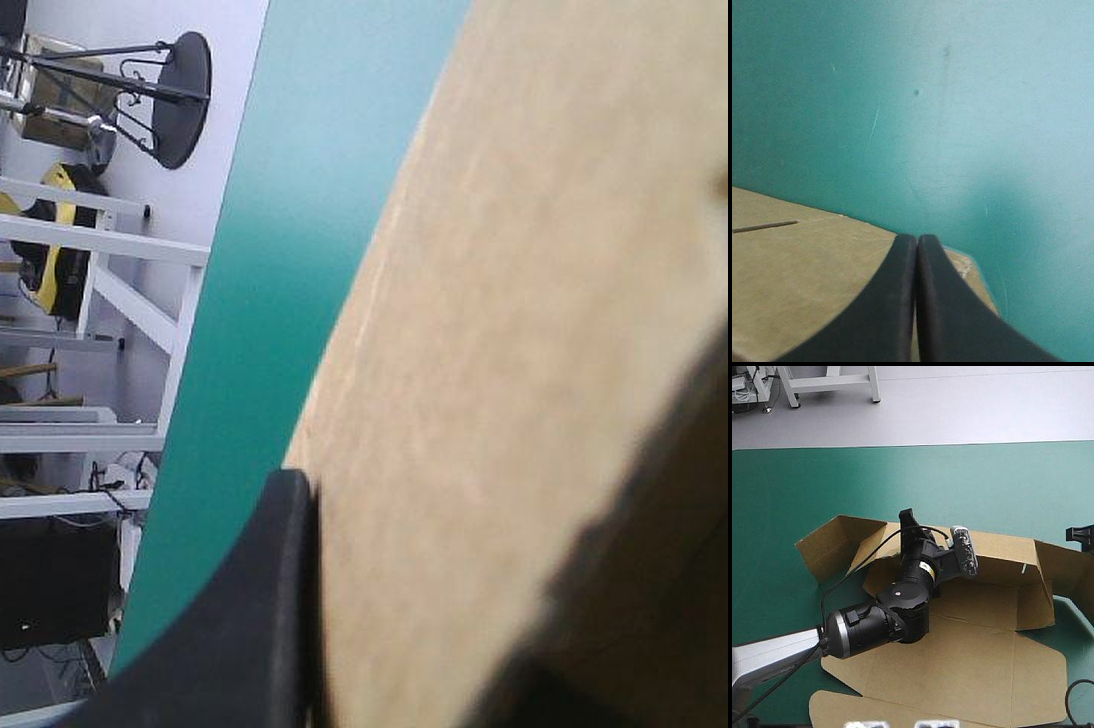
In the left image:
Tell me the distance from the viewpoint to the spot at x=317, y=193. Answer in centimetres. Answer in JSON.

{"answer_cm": 43.2}

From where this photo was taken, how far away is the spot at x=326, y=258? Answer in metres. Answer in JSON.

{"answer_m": 0.418}

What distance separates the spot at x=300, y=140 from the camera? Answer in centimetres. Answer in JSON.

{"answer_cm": 45.2}

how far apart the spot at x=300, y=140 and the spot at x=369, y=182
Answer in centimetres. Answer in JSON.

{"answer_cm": 8.0}

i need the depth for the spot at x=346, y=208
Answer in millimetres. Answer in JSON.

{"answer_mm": 409}

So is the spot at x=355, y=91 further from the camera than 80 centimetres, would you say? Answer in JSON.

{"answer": false}

